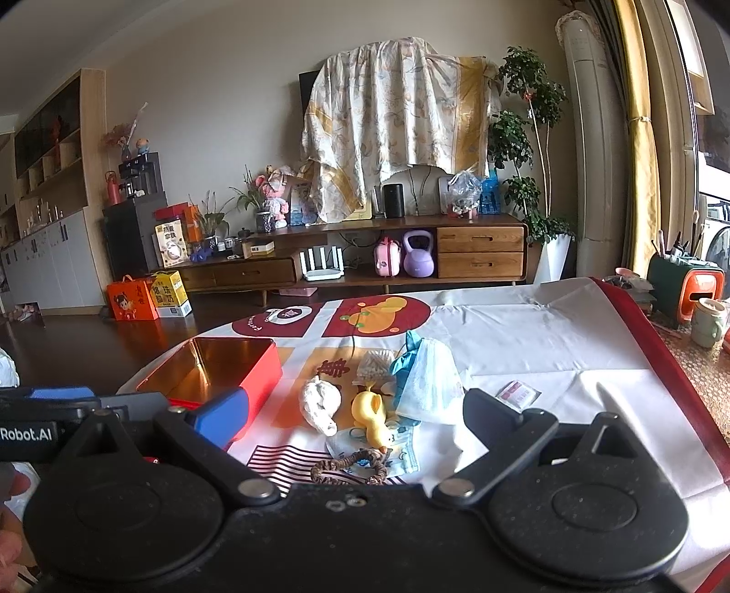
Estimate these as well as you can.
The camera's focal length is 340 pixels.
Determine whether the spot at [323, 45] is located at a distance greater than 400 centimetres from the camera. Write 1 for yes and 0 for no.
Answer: 0
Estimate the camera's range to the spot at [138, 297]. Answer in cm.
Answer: 216.8 centimetres
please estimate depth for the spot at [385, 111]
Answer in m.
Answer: 1.801 metres
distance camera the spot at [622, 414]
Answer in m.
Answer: 0.348 metres
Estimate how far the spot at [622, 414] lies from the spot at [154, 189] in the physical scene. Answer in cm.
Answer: 301.3 centimetres
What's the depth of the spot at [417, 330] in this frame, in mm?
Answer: 667 millimetres
